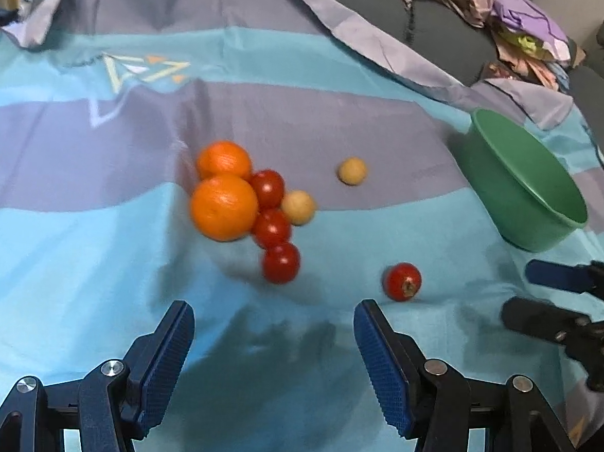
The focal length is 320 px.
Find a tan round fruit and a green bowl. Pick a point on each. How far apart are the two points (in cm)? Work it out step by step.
Tan round fruit: pixel (298, 208), depth ≈ 23.5 cm
Green bowl: pixel (500, 179), depth ≈ 25.8 cm
Offset in the image plane ≈ 21.0 cm
Depth offset = 25.8 − 23.5 = 2.3 cm
Total distance = √(offset in the image plane² + depth offset²) = √(21.0² + 2.3²) = 21.1 cm
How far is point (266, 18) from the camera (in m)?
0.47
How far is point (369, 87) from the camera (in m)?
0.46
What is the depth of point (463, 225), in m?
0.26
